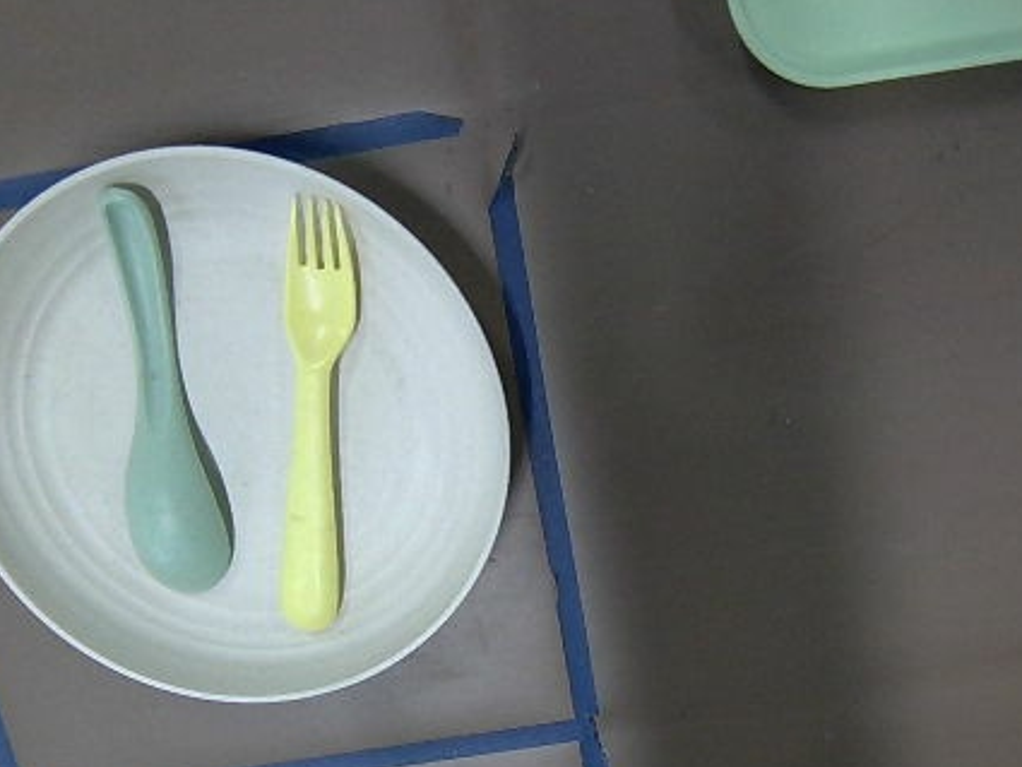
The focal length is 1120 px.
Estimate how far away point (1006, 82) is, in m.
0.392
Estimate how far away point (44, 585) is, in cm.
43.1
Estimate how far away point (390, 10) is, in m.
0.381
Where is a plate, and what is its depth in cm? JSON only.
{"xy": [414, 436], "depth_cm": 42.6}
